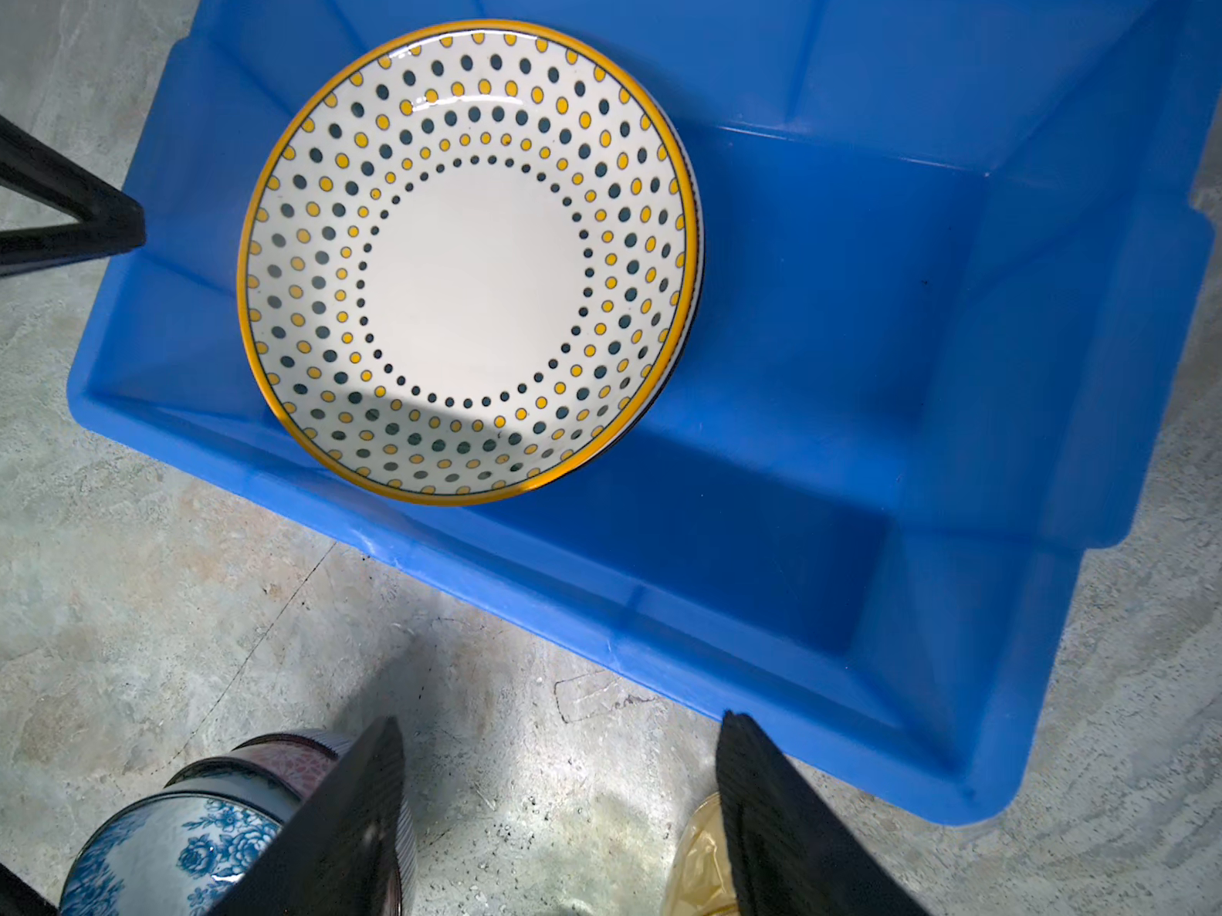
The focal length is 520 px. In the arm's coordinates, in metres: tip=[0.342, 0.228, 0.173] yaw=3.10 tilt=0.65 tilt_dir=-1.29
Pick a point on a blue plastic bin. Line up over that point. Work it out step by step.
Blue plastic bin: at (597, 602)
Going straight down, the gripper lands at: (604, 655)
Offset right in the image ≈ -0.005 m
Offset up in the image ≈ 0.013 m
Image right, in the arm's axes = (cos(yaw), sin(yaw)) = (cos(3.10), sin(3.10)) = (-0.999, 0.042)
Image up, in the arm's axes = (-sin(yaw), cos(yaw)) = (-0.042, -0.999)
Move = offset right * image right + offset up * image up = -0.005 * (-0.999, 0.042) + 0.013 * (-0.042, -0.999) = (0.004, -0.013) m
New position = tip + move = (0.342, 0.228) + (0.004, -0.013) = (0.346, 0.215) m
Distance to move = sqrt(0.004^2 + (-0.013)^2) = 0.014 m
Lined up to begin with (within 0.02 m)? 0.014 < 0.02, so yes
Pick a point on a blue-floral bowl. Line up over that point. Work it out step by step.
Blue-floral bowl: at (157, 858)
Going straight down, the gripper lands at: (604, 655)
Offset right in the image ≈ -0.161 m
Offset up in the image ≈ -0.073 m
Image right, in the arm's axes = (cos(yaw), sin(yaw)) = (cos(3.10), sin(3.10)) = (-0.999, 0.042)
Image up, in the arm's axes = (-sin(yaw), cos(yaw)) = (-0.042, -0.999)
Move = offset right * image right + offset up * image up = -0.161 * (-0.999, 0.042) + (-0.073) * (-0.042, -0.999) = (0.164, 0.066) m
New position = tip + move = (0.342, 0.228) + (0.164, 0.066) = (0.506, 0.294) m
Distance to move = sqrt(0.164^2 + 0.066^2) = 0.177 m
Lined up to begin with (within 0.02 m)? 0.177 >= 0.02, so no
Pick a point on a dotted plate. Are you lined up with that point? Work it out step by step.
Dotted plate: at (469, 264)
Going straight down, the gripper lands at: (604, 655)
Offset right in the image ≈ -0.071 m
Offset up in the image ≈ 0.155 m
Image right, in the arm's axes = (cos(yaw), sin(yaw)) = (cos(3.10), sin(3.10)) = (-0.999, 0.042)
Image up, in the arm's axes = (-sin(yaw), cos(yaw)) = (-0.042, -0.999)
Move = offset right * image right + offset up * image up = -0.071 * (-0.999, 0.042) + 0.155 * (-0.042, -0.999) = (0.064, -0.158) m
New position = tip + move = (0.342, 0.228) + (0.064, -0.158) = (0.406, 0.070) m
Distance to move = sqrt(0.064^2 + (-0.158)^2) = 0.170 m
Lined up (within 0.02 m)? 0.170 >= 0.02, so no
